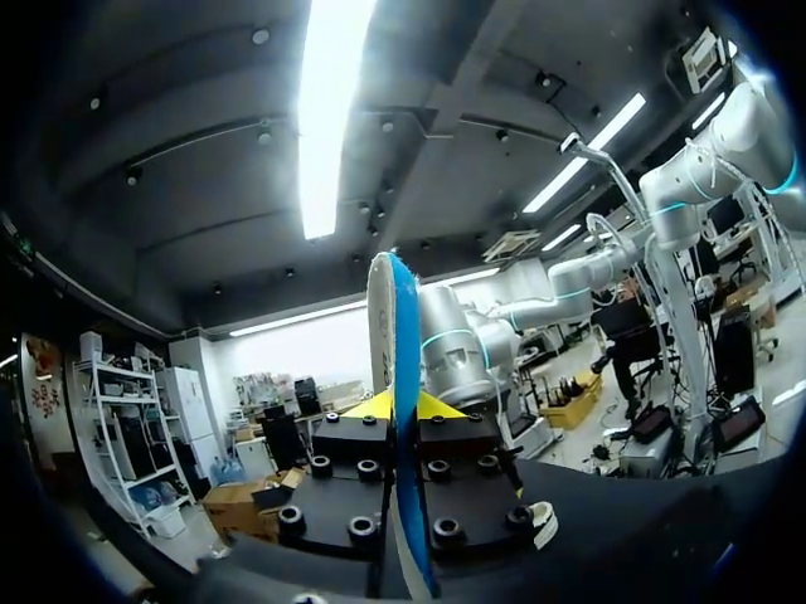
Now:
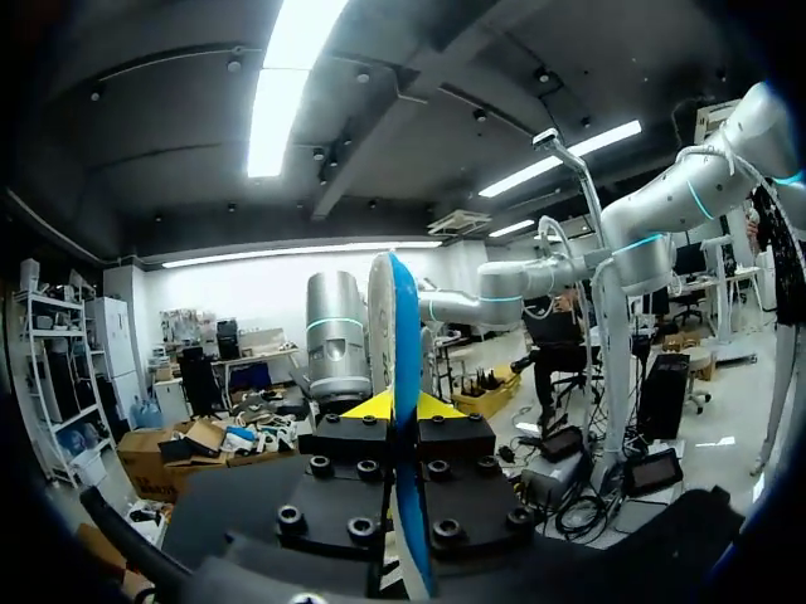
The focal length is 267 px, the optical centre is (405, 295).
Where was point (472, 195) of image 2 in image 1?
[517, 215]
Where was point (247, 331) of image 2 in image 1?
[325, 387]
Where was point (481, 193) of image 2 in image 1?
[525, 210]
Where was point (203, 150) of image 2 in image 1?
[251, 221]
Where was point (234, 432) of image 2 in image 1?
hidden
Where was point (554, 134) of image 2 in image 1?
[576, 137]
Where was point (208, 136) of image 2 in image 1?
[254, 208]
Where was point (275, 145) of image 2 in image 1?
[327, 205]
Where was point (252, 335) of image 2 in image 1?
[331, 390]
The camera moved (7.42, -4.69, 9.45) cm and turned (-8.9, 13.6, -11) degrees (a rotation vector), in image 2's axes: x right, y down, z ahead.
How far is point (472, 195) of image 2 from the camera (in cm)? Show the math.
In image 1: (517, 215)
Lens distortion: too large to triangulate
Depth ≈ 481.9 cm
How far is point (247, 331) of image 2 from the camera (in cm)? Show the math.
In image 1: (325, 387)
Lens distortion: too large to triangulate
Depth ≈ 404.1 cm
